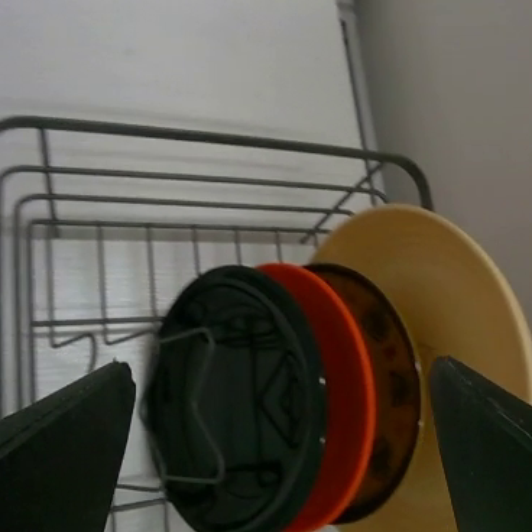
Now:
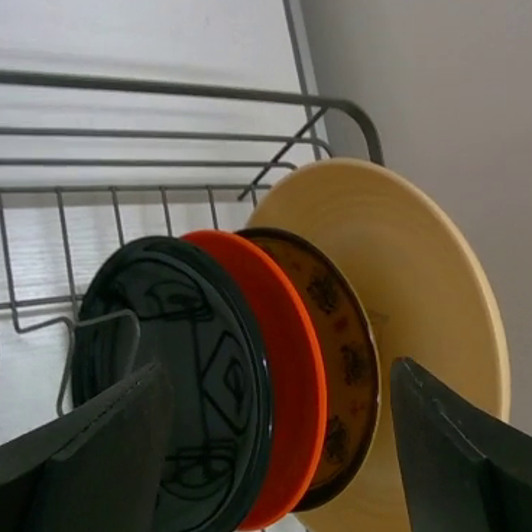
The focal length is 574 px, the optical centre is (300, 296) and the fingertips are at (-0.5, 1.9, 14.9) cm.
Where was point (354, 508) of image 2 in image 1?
[395, 526]
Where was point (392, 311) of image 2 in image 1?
[436, 343]
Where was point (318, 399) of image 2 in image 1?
[366, 414]
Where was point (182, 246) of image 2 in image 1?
[256, 275]
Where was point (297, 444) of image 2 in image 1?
[344, 455]
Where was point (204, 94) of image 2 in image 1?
[276, 147]
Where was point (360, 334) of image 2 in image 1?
[407, 361]
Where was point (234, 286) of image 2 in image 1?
[298, 312]
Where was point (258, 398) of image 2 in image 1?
[311, 412]
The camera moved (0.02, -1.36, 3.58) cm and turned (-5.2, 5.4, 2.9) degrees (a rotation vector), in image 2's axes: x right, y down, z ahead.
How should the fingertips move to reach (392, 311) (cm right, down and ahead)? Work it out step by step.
Same point in image 1: (436, 343)
Lens distortion: small
Corrected for the turn = (436, 343) rotated by (5.2, -5.4, -2.9) degrees = (380, 285)
Parallax in y = 285 - 311 = -26 px
Pixels from centre = 285 - 296 = -11 px
Depth = (focal length * move down - pixels from centre * move ahead) / parallax = (574 * (-1.36) - (-11) * 3.58) / (-26) = (-780.64 - (-39.38)) / (-26) = -741.26 / (-26) = 28.5 cm
Right of the camera = (x - centre x) * depth / focal length = (392 - 300) * 28.5 / 574 = 4.6 cm
Down from the camera = (y - centre y) * depth / focal length = (311 - 296) * 28.5 / 574 = 0.7 cm
From the fingertips = (right, down, depth) - fingertips = (4.6, 0.7, 28.5) - (-0.5, 1.9, 14.9) = (5.1, -1.2, 13.6) cm
Between the fingers? no
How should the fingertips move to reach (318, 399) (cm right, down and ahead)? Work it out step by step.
Same point in image 1: (366, 414)
Lens distortion: small
Corrected for the turn = (366, 414) rotated by (5.2, -5.4, -2.9) degrees = (316, 358)
Parallax in y = 358 - 399 = -41 px
Pixels from centre = 358 - 296 = 62 px
Depth = (focal length * move down - pixels from centre * move ahead) / parallax = (574 * (-1.36) - 62 * 3.58) / (-41) = (-780.64 - 221.96) / (-41) = -1002.6 / (-41) = 24.5 cm
Right of the camera = (x - centre x) * depth / focal length = (318 - 300) * 24.5 / 574 = 0.8 cm
Down from the camera = (y - centre y) * depth / focal length = (399 - 296) * 24.5 / 574 = 4.4 cm
From the fingertips = (right, down, depth) - fingertips = (0.8, 4.4, 24.5) - (-0.5, 1.9, 14.9) = (1.3, 2.5, 9.6) cm
Between the fingers? no
